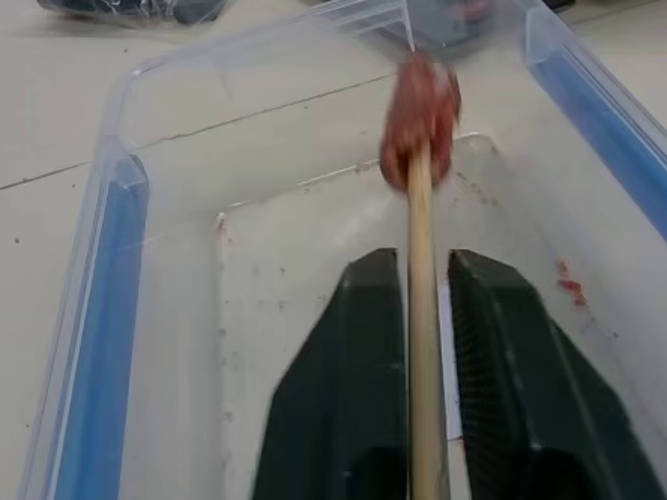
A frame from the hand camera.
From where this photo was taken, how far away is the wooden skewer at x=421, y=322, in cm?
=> 8.7 cm.
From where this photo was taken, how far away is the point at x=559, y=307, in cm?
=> 16.9 cm.
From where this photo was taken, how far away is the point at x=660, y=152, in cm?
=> 13.1 cm.
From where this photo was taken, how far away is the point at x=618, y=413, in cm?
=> 6.1 cm.
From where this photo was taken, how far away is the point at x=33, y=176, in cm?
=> 29.4 cm.
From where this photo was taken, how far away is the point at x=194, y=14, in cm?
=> 37.5 cm.
